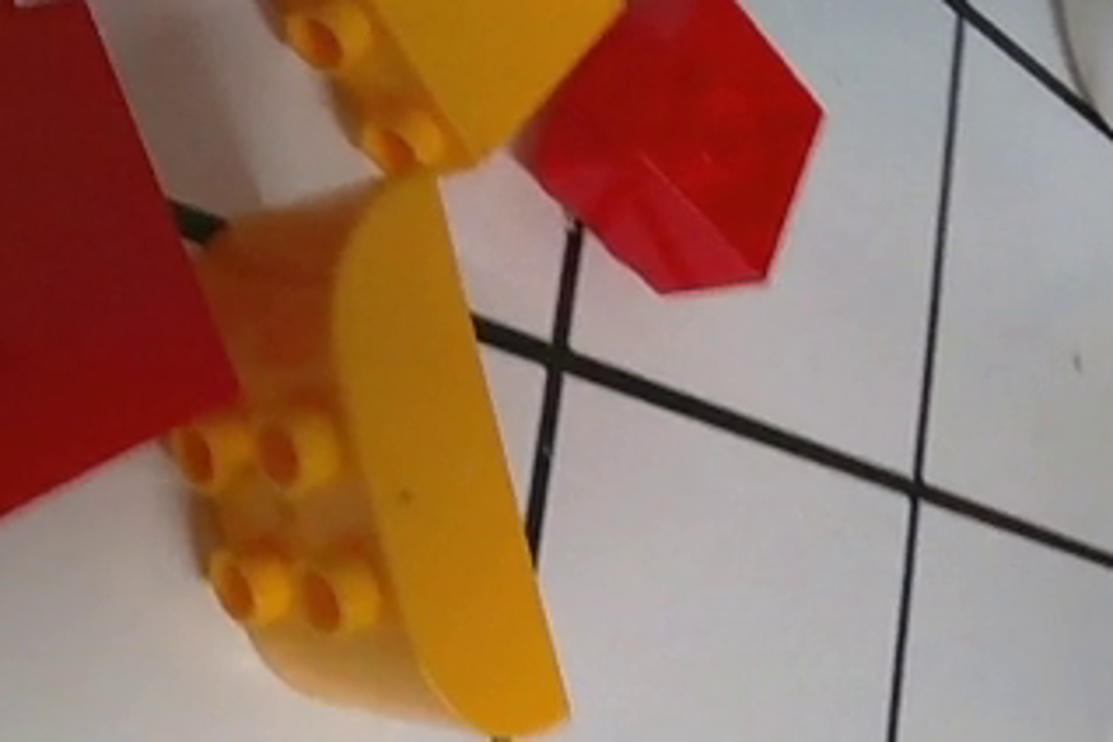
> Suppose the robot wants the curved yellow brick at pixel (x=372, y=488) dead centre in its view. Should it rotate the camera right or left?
left
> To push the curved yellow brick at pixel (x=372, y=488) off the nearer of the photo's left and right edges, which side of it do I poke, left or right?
right
